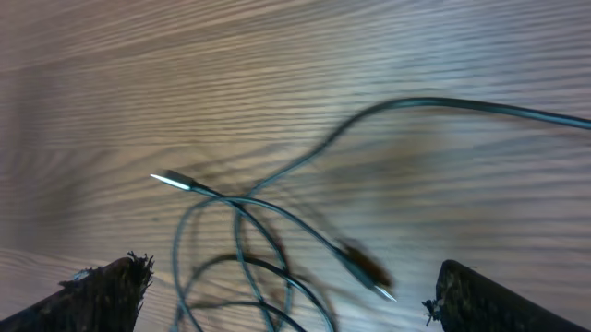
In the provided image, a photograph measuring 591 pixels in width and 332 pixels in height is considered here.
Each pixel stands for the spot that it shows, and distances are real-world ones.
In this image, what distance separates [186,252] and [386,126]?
205 mm

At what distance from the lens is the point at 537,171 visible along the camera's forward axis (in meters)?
0.17

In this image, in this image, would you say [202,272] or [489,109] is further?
[202,272]

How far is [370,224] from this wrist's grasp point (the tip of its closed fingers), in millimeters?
126

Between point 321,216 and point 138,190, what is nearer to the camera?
point 321,216

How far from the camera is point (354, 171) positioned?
0.21 metres

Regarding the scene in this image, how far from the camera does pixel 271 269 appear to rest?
0.24m

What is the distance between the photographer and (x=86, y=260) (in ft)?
1.06

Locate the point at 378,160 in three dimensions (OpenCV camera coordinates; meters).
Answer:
(0.057, -0.002, 0.201)

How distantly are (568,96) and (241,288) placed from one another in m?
0.26

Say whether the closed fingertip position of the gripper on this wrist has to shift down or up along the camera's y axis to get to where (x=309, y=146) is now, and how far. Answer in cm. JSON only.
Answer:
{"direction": "up", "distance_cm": 4.8}

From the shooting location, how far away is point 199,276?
0.27 metres

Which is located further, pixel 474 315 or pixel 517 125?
pixel 517 125

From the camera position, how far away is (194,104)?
0.25 m

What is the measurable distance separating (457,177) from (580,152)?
0.06 meters

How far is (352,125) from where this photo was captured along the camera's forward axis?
204mm

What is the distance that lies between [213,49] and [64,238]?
279 millimetres

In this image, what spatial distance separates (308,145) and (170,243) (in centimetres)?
16.4

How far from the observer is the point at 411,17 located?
7.17 inches

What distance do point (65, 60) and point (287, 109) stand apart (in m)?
0.24

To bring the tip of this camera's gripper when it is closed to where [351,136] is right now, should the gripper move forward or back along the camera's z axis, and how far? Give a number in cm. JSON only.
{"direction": "forward", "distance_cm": 11.0}

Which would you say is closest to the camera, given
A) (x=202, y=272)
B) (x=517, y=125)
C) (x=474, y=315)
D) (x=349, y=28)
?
(x=474, y=315)

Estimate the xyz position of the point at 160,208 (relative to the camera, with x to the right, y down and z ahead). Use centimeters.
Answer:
(-12.2, 4.1, 27.6)

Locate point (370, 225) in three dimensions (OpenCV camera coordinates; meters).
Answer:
(0.054, 0.042, 0.209)

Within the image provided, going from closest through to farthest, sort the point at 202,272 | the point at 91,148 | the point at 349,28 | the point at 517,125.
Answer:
the point at 517,125
the point at 349,28
the point at 202,272
the point at 91,148

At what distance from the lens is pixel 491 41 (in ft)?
0.56

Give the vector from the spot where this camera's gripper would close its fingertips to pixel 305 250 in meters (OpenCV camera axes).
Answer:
(0.010, 0.031, 0.134)
